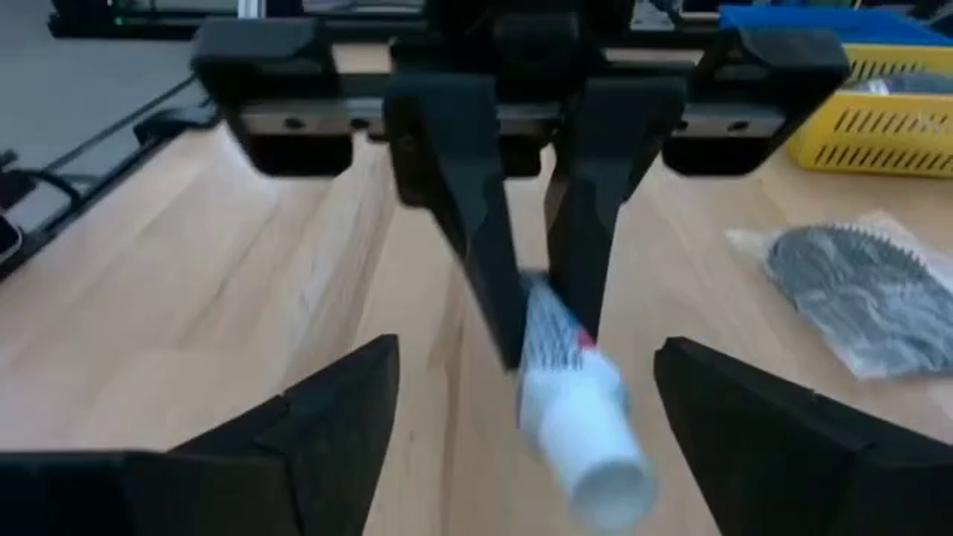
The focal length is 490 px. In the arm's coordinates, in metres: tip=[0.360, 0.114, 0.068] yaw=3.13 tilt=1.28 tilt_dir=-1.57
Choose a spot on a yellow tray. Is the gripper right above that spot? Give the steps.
Yellow tray: at (871, 133)
Spot straight below the gripper: (524, 354)
Error right in the image ≈ 0.229 m
Error up in the image ≈ 0.211 m
Image right, in the arm's axes = (cos(yaw), sin(yaw)) = (cos(3.13), sin(3.13)) = (-1.000, 0.012)
Image up, in the arm's axes = (-sin(yaw), cos(yaw)) = (-0.012, -1.000)
Move = error right × image right + error up × image up = 0.229 × (-1.000, 0.012) + 0.211 × (-0.012, -1.000) = (-0.232, -0.208) m
New position = tip + move = (0.360, 0.114) + (-0.232, -0.208) = (0.128, -0.094) m
Distance to move = √((-0.232)² + (-0.208)²) = 0.312 m
Lined up (within 0.02 m)? 0.312 ≥ 0.02, so no
